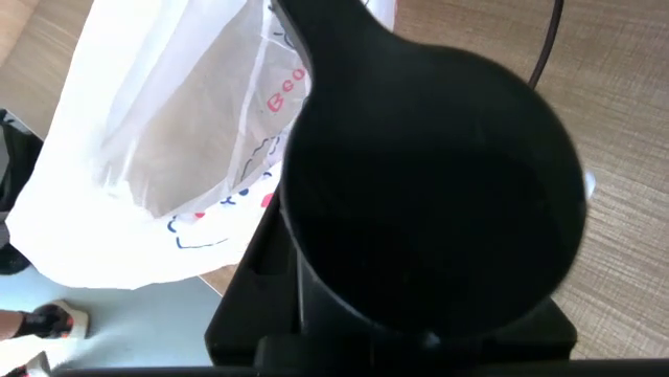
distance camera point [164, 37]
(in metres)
0.257 metres.
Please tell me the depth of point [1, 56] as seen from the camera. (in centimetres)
48.9 centimetres.
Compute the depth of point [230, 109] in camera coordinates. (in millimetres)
305 millimetres.
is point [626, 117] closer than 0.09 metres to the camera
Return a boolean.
False
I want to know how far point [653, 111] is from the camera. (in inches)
7.5 inches.
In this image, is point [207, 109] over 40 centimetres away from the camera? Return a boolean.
False
